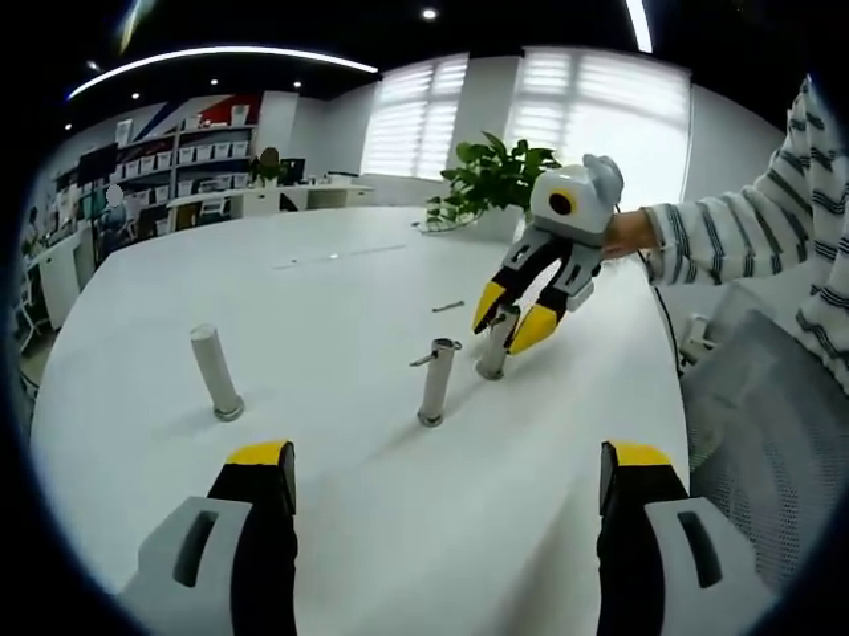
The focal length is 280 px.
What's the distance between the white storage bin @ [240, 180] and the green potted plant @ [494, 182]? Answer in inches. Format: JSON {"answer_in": 191.1}
